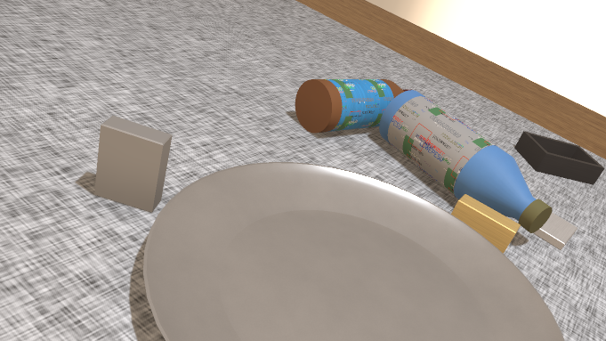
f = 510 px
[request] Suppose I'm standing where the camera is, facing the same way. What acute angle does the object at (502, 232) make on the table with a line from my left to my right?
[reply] About 35°
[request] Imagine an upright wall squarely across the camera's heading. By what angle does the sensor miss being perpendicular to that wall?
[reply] About 62°
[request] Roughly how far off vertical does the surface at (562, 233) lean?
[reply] About 90°
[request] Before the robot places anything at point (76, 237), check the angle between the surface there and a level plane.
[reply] About 0°
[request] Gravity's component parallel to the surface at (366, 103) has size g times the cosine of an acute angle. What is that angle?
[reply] About 30°
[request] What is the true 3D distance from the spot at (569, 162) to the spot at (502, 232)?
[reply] About 0.299 m
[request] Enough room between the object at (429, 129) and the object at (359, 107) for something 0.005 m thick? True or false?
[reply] True
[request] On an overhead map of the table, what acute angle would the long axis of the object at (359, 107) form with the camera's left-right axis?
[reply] About 41°
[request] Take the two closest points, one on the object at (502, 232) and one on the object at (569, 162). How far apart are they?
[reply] About 0.251 m
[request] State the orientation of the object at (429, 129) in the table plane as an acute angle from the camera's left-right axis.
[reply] About 56°
